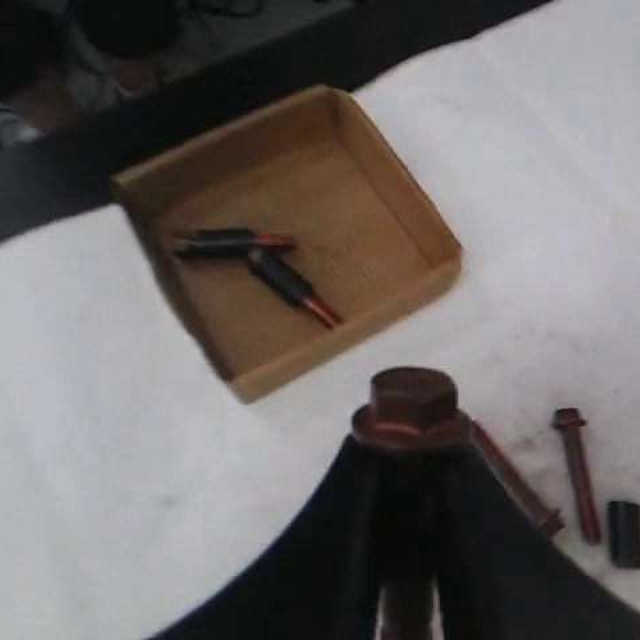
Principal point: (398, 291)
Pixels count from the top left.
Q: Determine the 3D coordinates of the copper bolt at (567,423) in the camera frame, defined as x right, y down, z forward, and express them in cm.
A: 10.0, 7.8, 39.1
